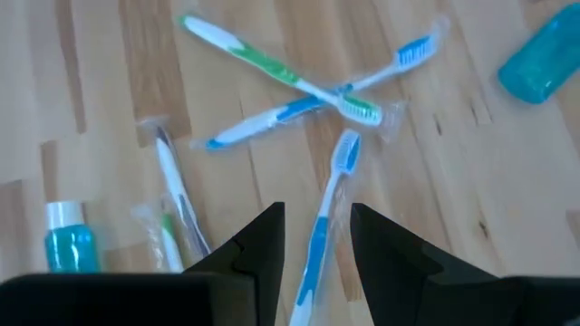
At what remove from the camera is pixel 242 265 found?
6.1cm

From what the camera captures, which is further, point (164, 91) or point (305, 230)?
point (164, 91)

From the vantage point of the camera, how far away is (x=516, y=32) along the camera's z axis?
0.21 metres

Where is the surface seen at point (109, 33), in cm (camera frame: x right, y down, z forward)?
(-15.6, -11.4, 25.3)

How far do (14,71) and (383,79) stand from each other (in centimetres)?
31.7

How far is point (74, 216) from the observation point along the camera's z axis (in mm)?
220

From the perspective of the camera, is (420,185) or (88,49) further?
(88,49)

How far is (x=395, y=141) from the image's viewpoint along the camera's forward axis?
21.1 cm

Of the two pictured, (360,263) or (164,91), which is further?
(164,91)

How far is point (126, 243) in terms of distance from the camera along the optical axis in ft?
0.74

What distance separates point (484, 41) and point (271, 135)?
0.17 meters

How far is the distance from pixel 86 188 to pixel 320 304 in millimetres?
203

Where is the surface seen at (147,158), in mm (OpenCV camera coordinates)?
(-113, -5, 233)

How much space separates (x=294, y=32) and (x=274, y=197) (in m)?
0.13

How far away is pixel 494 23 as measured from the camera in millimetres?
214

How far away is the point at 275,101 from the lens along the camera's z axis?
226mm

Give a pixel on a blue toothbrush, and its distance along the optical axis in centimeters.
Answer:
(319, 225), 20.7 centimeters

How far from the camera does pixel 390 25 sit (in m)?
0.22
